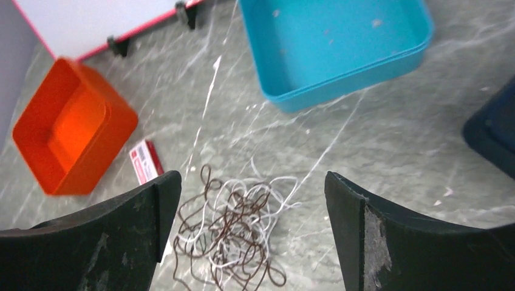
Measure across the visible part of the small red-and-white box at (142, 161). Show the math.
True size ≈ 4.2 cm
Edge pixels: (133, 165), (157, 156)
Apparent size = √((157 − 133)² + (165 − 156)²) = 26 px
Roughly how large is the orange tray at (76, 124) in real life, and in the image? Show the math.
True size ≈ 20.3 cm
Edge pixels: (37, 179), (105, 80)
Apparent size = √((105 − 37)² + (179 − 80)²) = 120 px
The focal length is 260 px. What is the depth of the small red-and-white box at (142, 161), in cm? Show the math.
Distance from the camera = focal length × true size ÷ apparent size = 260 × 4.2 ÷ 26 = 42.0 cm
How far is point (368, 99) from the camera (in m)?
0.32
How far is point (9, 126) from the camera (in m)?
0.59
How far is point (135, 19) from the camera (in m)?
0.43
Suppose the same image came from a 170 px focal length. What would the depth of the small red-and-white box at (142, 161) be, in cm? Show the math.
Distance from the camera = focal length × true size ÷ apparent size = 170 × 4.2 ÷ 26 = 27.5 cm
